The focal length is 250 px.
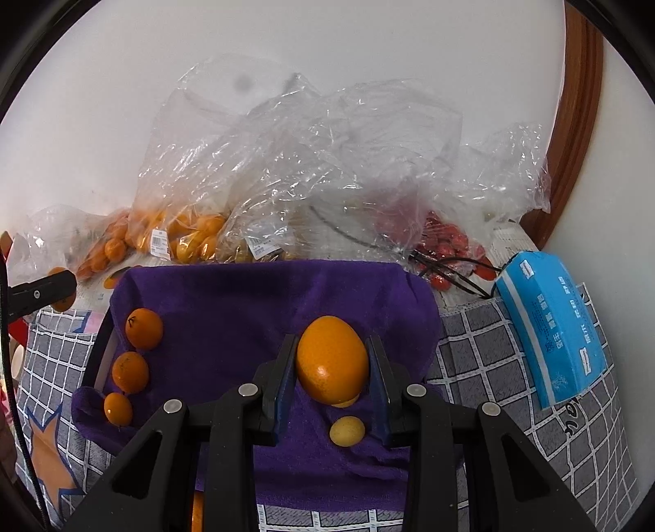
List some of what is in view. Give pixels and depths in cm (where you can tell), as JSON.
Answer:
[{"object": "cloth", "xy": [229, 311], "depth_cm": 23.9}, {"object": "blue box", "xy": [553, 327]}, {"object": "small yellow fruit", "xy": [347, 431], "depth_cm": 15.5}]

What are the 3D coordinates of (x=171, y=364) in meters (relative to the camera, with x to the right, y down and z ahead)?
(-0.157, 0.084, 0.200)

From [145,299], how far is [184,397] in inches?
5.26

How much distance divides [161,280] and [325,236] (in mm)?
197

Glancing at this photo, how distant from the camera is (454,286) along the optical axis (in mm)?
258

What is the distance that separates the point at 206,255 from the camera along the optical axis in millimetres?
281

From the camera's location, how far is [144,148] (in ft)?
0.88

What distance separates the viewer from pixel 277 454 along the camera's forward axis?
15.7 cm

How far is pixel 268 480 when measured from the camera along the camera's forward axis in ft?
0.46

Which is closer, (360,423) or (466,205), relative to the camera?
(360,423)

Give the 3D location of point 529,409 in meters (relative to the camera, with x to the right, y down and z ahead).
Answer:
(0.184, 0.122, 0.157)

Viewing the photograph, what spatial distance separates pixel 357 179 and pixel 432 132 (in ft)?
0.66

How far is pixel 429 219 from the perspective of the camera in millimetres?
293

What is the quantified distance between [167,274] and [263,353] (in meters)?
0.15

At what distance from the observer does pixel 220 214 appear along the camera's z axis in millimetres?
302

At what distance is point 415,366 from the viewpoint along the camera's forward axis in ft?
0.58

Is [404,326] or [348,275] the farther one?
[348,275]

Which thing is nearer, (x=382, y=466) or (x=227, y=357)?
(x=382, y=466)
